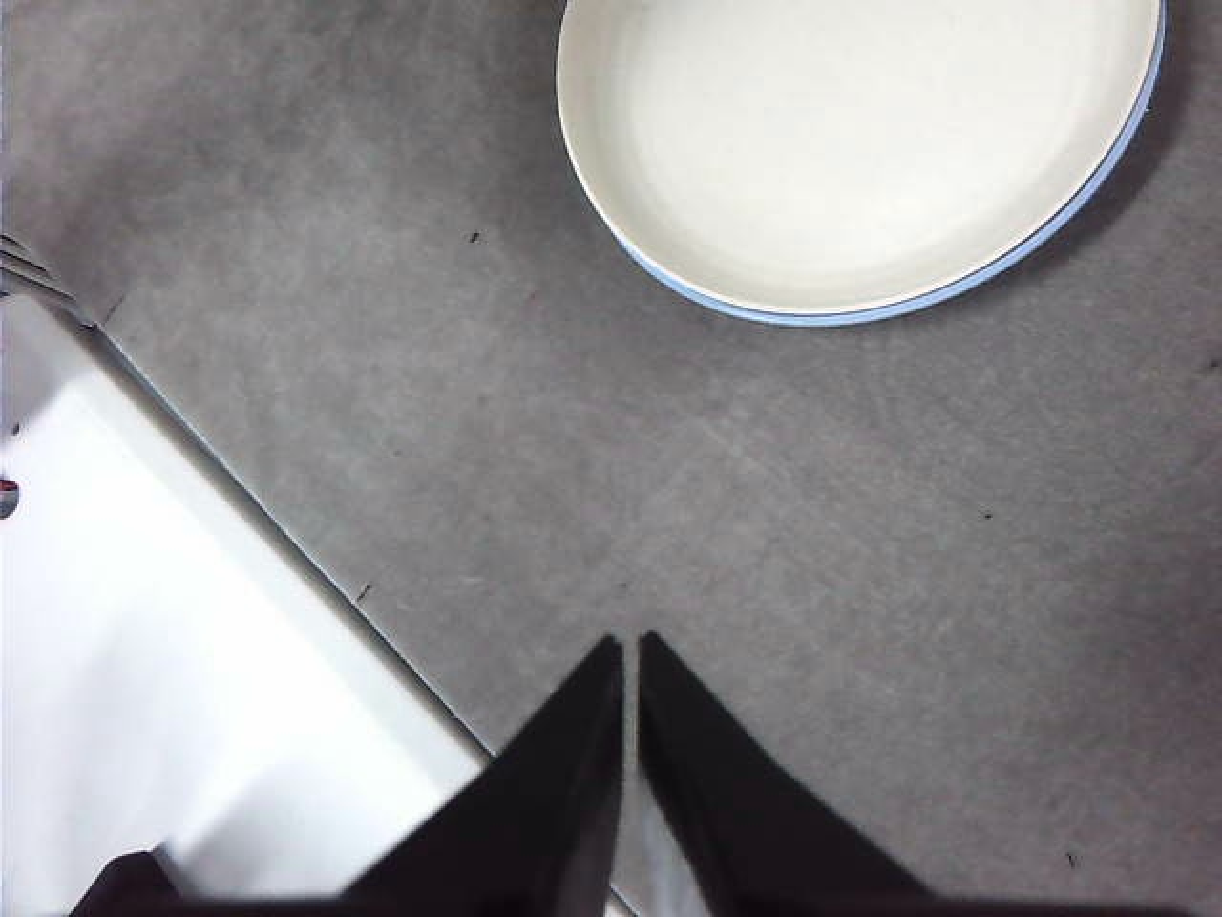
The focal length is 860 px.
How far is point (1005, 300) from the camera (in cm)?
28.9
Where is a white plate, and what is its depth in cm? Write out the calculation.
Location: (799, 161)
Endpoints: (573, 162), (1116, 162)
Apparent span = 1116 − 573 = 543 px
True span ≈ 18.4 cm
Distance from the camera = focal length × true span ÷ apparent span = 860 × 18.4 ÷ 543 = 29.1 cm
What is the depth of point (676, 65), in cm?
35.1
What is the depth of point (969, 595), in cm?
27.4
